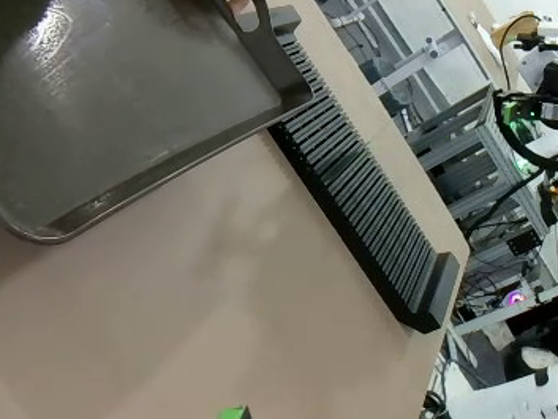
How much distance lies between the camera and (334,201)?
72.1cm

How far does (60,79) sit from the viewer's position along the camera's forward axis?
0.396m

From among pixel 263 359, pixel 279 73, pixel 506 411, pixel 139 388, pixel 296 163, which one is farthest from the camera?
pixel 506 411

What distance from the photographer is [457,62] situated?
12.458 feet

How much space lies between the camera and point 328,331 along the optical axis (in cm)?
62.1

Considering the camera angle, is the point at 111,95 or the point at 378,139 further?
the point at 378,139

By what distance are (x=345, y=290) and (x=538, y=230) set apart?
1.940m

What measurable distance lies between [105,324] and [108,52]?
21.3cm

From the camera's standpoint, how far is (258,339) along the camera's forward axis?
536mm

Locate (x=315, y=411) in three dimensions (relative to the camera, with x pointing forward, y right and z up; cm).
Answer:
(54.7, 3.3, -20.1)

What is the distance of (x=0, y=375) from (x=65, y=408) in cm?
5.2

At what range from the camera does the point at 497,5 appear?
11.889 feet

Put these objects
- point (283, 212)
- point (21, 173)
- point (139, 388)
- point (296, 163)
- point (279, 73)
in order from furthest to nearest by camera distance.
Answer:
point (296, 163)
point (283, 212)
point (279, 73)
point (139, 388)
point (21, 173)

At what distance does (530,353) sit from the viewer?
3115 millimetres

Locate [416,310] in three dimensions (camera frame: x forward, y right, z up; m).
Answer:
(0.748, 0.184, -0.136)

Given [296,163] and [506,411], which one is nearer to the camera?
[296,163]

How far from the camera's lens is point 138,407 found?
406 millimetres

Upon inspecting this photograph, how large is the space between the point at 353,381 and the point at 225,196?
248mm

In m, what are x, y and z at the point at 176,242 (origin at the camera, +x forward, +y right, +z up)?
(0.516, -0.094, -0.029)

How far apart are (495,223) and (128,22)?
2423mm

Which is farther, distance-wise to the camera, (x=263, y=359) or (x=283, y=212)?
(x=283, y=212)

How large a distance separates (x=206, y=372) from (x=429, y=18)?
372.6cm

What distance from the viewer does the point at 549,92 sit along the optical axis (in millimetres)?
720
